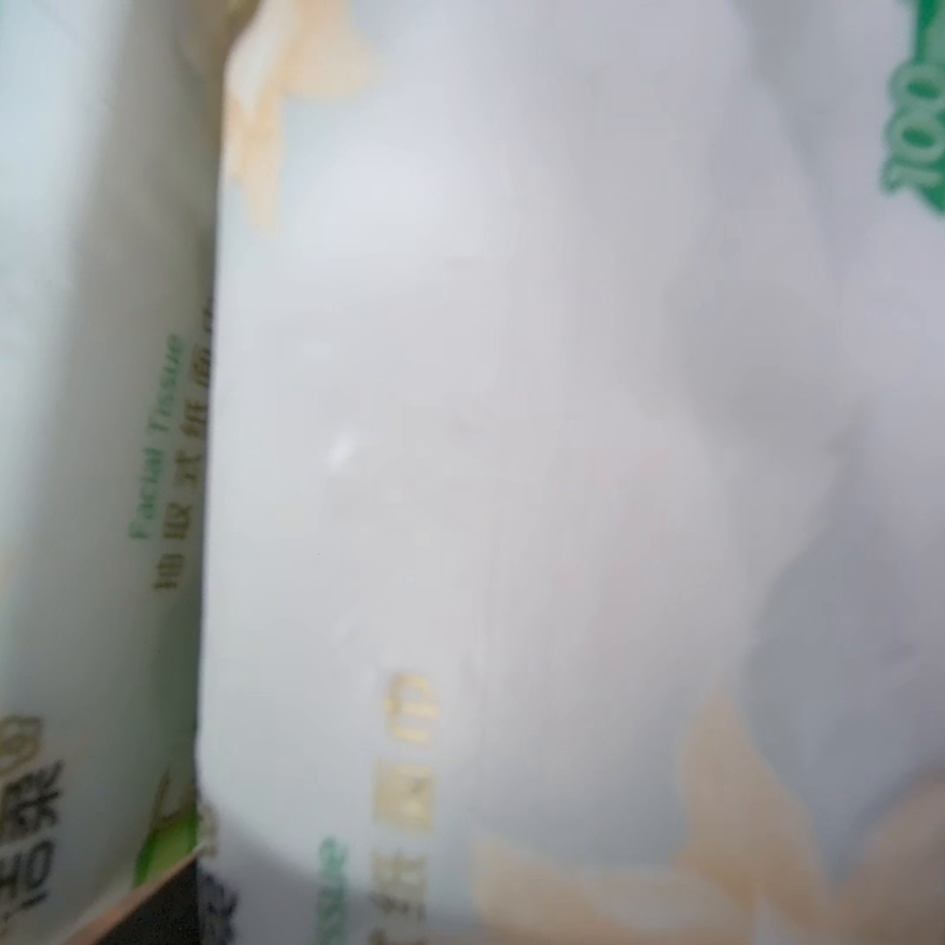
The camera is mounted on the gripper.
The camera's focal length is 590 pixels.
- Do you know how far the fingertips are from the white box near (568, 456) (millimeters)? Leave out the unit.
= 68
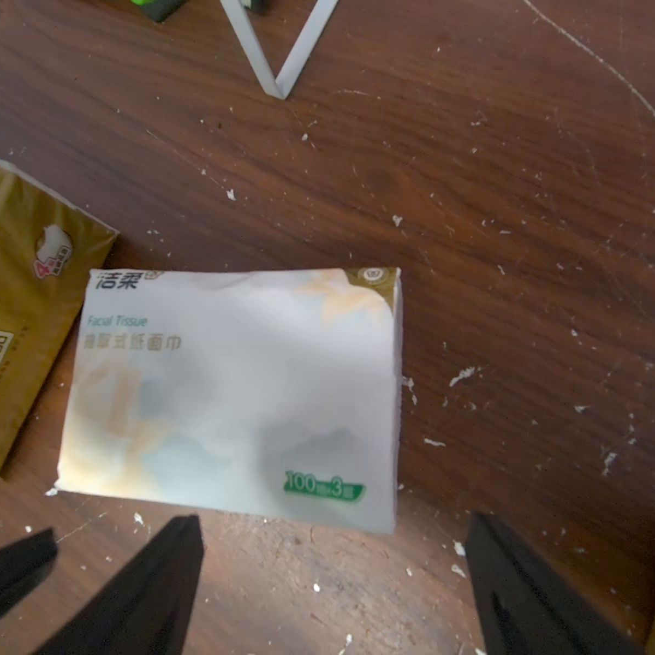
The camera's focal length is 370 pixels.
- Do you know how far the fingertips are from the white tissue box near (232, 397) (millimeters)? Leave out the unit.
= 63
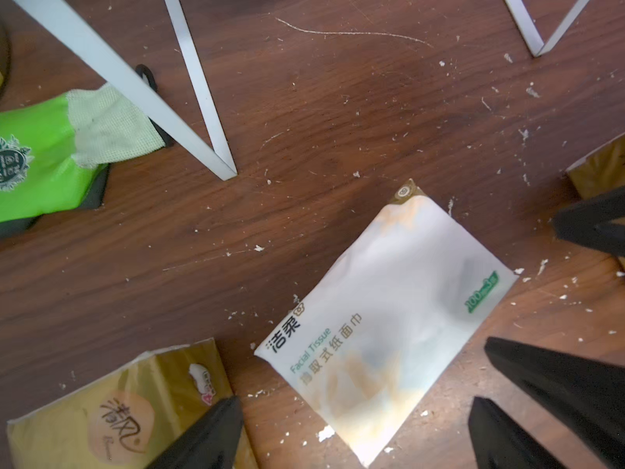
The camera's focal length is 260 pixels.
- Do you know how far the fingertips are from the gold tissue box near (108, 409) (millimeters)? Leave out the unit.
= 115
